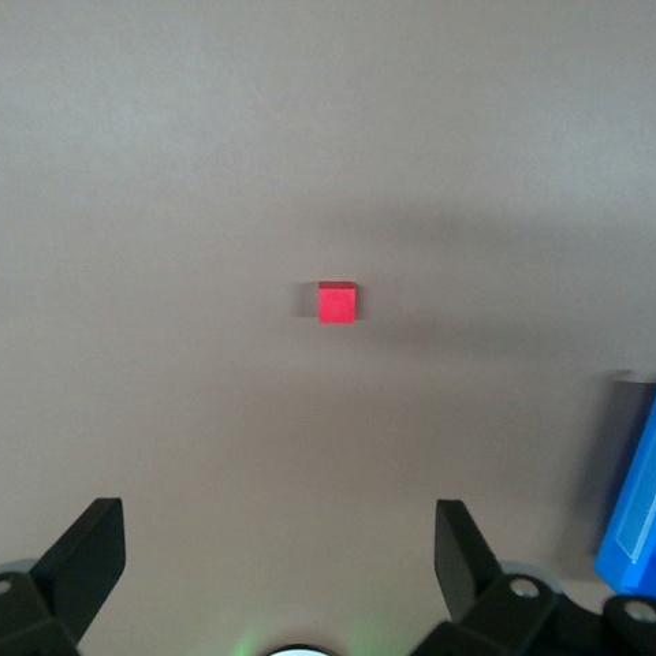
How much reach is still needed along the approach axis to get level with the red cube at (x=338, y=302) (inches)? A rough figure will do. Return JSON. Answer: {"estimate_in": 14}
